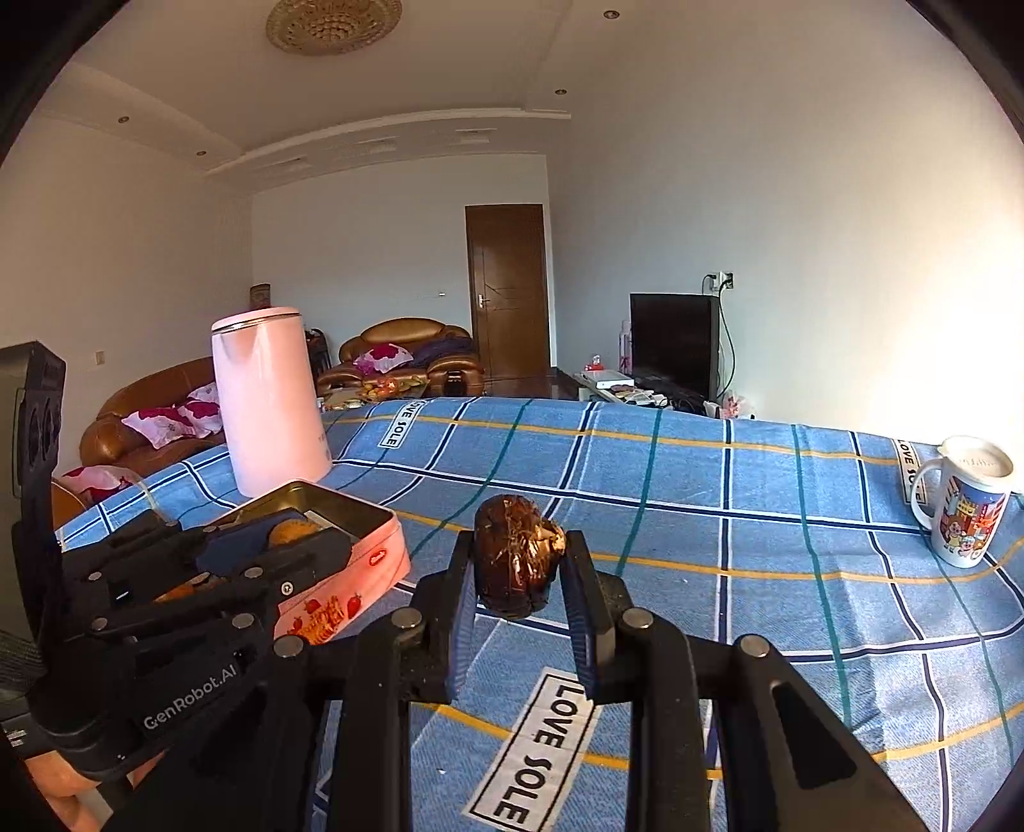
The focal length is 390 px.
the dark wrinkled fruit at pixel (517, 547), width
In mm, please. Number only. 24
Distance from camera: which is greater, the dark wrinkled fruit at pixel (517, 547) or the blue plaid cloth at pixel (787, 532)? blue plaid cloth
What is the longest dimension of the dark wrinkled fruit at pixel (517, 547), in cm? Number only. 3.6
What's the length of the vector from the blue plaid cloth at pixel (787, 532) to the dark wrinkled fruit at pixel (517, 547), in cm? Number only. 29.2
